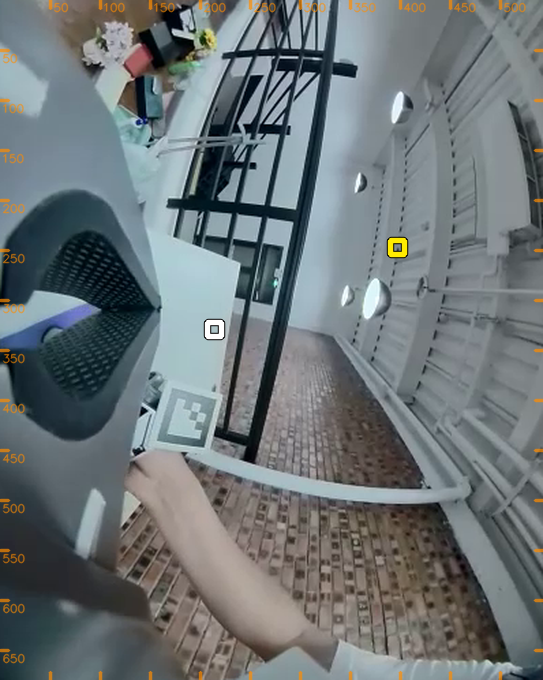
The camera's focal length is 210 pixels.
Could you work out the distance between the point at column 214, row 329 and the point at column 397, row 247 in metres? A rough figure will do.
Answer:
Looks like 4.8 m.
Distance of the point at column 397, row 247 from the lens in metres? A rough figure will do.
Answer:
It's roughly 3.9 m from the lens.
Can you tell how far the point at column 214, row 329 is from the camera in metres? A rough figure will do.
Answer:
I'd estimate 0.7 m.
